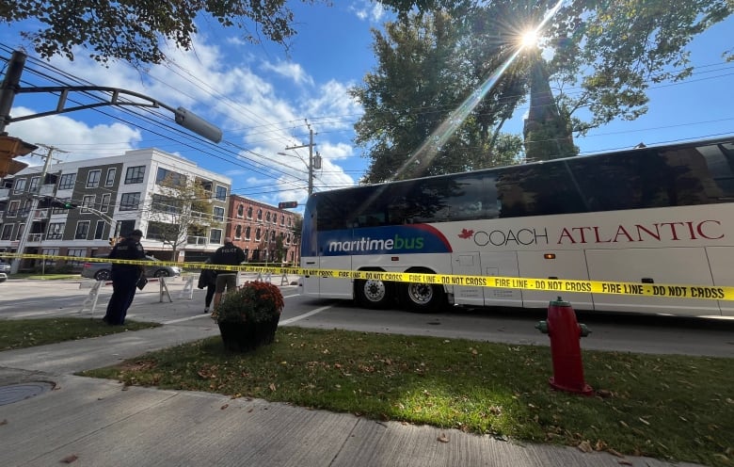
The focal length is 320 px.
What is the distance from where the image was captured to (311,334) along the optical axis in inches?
242

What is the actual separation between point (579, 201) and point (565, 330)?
5608mm

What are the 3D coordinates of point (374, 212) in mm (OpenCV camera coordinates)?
(255, -676, 10148)

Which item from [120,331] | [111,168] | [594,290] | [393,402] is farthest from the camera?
[111,168]

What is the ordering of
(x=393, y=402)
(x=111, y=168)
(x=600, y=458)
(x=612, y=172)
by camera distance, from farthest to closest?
1. (x=111, y=168)
2. (x=612, y=172)
3. (x=393, y=402)
4. (x=600, y=458)

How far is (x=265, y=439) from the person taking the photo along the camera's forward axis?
2568mm

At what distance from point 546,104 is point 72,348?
1969 cm

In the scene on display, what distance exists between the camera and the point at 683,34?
39.3 feet

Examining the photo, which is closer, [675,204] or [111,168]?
[675,204]

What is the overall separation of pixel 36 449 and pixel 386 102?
19774 millimetres

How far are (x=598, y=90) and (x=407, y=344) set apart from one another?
17.4m

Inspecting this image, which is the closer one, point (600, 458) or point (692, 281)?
point (600, 458)

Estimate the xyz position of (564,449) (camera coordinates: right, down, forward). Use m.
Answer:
(1.52, 1.67, 2.45)

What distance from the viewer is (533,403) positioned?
3.20m

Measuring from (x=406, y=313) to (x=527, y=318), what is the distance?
3.29 meters

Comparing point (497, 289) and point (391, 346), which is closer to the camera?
point (391, 346)

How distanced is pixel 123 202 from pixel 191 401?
43724 millimetres

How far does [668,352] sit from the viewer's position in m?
5.38

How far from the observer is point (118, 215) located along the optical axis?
1478 inches

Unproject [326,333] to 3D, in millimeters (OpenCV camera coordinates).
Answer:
(-803, 1967, 6234)

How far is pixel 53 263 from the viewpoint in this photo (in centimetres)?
3722

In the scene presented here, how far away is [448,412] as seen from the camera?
9.73 feet

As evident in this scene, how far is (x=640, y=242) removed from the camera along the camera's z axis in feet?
24.2
